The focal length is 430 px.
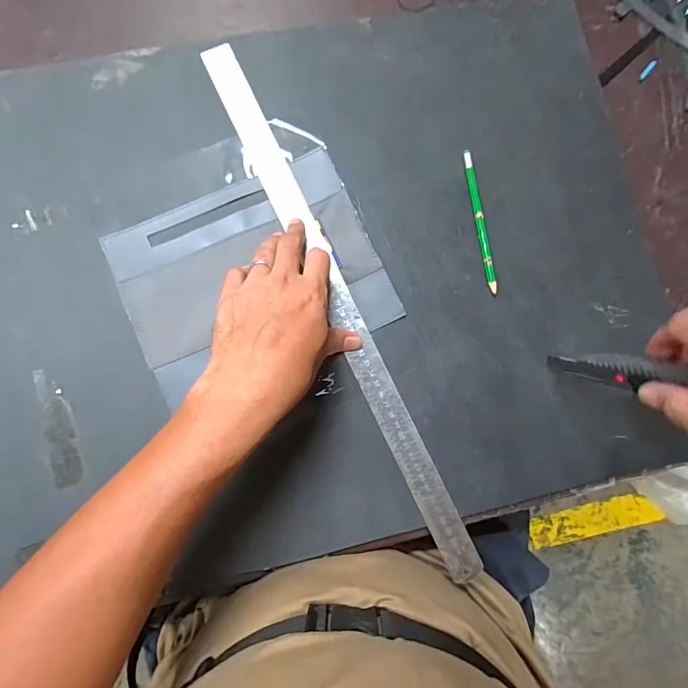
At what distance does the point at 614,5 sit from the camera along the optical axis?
0.445 m

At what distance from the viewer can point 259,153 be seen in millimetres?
395

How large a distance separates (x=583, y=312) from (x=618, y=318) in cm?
3.1

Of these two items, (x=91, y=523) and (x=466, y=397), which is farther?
(x=466, y=397)

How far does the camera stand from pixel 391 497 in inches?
14.43

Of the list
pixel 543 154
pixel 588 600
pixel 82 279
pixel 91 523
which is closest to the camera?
pixel 91 523

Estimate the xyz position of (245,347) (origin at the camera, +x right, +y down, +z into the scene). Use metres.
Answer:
(-0.064, 0.002, 0.280)

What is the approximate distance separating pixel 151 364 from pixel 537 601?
1.241m

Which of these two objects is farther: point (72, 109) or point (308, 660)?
point (72, 109)

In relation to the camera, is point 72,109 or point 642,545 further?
point 642,545

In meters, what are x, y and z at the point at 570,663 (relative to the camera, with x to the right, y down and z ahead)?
(0.587, 0.830, 1.113)

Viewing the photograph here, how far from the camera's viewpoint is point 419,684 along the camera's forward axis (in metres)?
0.246

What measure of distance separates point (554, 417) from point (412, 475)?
0.454 ft

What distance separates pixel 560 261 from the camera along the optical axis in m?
0.404

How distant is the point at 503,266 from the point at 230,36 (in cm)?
33.8

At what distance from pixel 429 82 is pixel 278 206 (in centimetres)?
19.5

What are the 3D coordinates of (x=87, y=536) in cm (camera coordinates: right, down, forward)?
(-14.5, 10.9, 24.2)

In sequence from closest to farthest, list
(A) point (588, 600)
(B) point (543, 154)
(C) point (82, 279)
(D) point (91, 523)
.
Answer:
(D) point (91, 523) → (C) point (82, 279) → (B) point (543, 154) → (A) point (588, 600)

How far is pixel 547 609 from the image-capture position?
114.5cm

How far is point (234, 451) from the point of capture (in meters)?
0.260

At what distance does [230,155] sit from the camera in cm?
39.5

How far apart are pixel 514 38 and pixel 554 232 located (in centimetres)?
20.0

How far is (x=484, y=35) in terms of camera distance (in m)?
0.426
